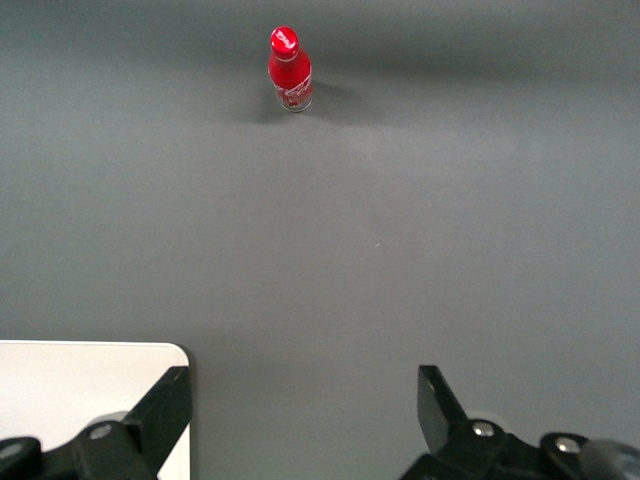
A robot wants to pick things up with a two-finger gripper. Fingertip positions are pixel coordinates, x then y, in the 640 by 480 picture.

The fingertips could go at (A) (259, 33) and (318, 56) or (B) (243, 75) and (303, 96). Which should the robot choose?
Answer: A

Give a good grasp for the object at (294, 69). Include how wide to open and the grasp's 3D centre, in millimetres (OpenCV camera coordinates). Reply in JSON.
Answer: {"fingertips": [[260, 66], [304, 34]], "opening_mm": 61, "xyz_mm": [-47, -213, 429]}

